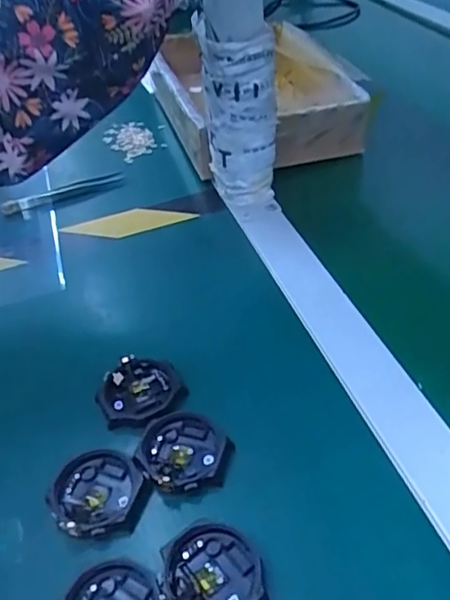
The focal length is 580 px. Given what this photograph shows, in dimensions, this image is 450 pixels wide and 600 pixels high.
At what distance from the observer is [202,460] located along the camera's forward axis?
0.342 metres

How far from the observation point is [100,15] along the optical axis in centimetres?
33.4

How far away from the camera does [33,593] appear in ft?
0.971

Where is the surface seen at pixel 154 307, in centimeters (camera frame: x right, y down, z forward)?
(-7.2, 0.8, 58.6)

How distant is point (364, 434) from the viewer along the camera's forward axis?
0.608m

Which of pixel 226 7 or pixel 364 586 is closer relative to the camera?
pixel 226 7

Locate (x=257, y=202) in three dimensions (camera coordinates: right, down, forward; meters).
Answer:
(0.030, -0.091, 0.533)

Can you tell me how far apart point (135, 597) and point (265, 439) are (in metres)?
0.336

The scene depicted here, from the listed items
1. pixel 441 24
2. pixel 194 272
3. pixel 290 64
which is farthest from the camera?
pixel 441 24

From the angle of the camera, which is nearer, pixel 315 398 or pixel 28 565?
pixel 28 565

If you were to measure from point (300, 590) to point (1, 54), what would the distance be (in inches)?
21.17

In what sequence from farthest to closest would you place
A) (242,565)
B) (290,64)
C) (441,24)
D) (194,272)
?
(441,24), (290,64), (194,272), (242,565)

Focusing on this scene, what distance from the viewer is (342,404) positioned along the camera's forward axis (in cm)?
61.6

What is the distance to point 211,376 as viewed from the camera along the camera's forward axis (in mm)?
609

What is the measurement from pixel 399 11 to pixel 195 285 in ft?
2.021

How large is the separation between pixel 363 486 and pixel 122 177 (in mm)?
410

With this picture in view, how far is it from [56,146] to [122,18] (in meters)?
0.097

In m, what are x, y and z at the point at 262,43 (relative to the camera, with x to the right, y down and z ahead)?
(0.029, -0.195, 0.433)

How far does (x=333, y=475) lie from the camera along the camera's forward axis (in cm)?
61.0

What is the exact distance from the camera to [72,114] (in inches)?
14.52

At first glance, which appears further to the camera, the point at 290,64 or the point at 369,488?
the point at 290,64

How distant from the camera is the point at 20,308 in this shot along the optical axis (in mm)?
484

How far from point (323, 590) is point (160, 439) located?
0.336 meters
